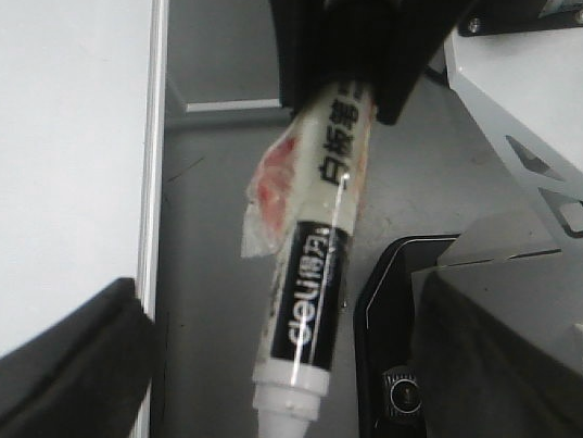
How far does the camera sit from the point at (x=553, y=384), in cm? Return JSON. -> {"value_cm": 7.8}
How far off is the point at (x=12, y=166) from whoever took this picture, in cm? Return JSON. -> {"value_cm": 34.1}
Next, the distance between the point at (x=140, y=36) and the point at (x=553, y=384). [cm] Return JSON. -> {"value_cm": 45.3}
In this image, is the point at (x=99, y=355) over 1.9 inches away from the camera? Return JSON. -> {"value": true}
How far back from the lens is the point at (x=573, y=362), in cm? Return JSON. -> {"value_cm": 51.0}
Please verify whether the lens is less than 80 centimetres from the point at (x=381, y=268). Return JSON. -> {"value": false}
